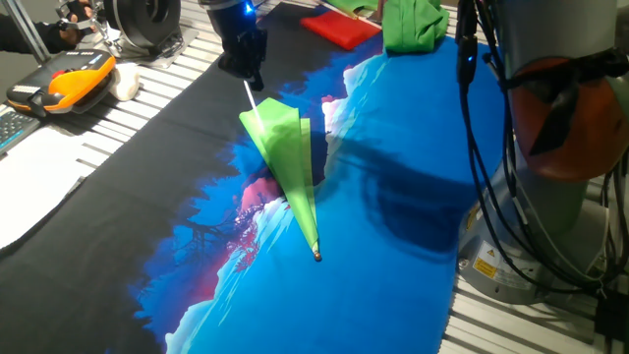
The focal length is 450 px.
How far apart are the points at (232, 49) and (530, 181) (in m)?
0.488
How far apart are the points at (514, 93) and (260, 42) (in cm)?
46.2
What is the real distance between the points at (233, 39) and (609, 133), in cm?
54.2
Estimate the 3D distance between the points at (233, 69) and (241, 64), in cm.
4.0
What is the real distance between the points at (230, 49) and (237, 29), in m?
0.037
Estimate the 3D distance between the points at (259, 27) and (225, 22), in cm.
10.4
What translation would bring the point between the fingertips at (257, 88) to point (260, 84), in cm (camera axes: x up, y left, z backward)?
0.6, -0.8, 0.5
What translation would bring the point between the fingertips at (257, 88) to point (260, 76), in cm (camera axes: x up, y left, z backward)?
1.8, -0.9, 1.6
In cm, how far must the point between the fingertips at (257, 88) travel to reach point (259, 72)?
3.3
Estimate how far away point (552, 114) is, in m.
0.478
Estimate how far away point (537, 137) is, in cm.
49.8
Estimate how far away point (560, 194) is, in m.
0.517
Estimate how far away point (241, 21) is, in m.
0.711
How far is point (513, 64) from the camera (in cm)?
49.9
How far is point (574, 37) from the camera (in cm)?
44.8
